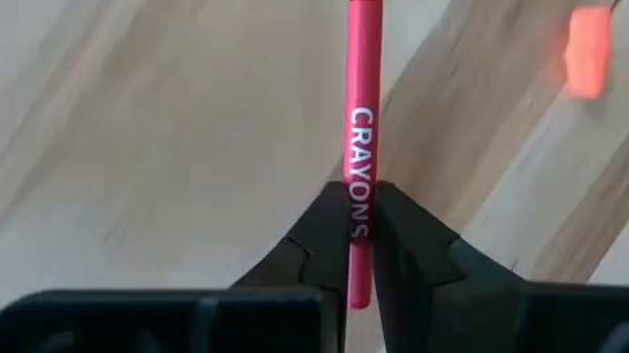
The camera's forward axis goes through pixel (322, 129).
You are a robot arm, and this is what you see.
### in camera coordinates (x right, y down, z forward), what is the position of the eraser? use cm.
(7.9, -2.2, 12.8)

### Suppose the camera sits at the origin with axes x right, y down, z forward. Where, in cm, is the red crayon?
(0.8, -0.2, 9.8)

